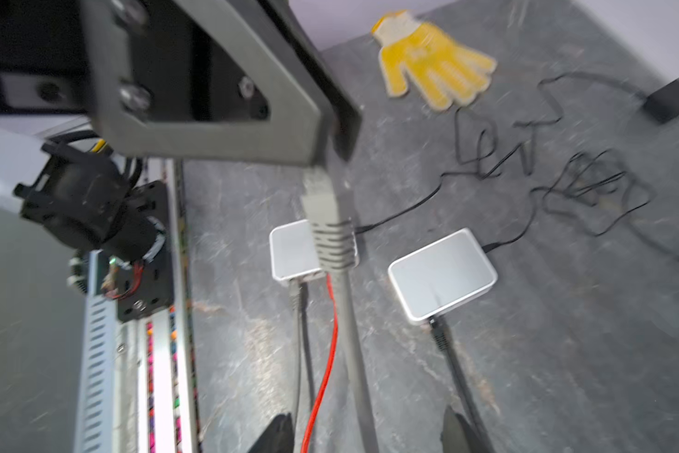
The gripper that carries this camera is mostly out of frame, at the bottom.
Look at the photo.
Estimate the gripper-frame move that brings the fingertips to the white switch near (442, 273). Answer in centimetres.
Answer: right 9, down 9 and forward 24
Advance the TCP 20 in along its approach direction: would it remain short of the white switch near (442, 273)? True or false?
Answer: false
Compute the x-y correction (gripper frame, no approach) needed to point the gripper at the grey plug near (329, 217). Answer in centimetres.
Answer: left 1 and up 6
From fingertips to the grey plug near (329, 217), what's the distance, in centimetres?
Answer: 6
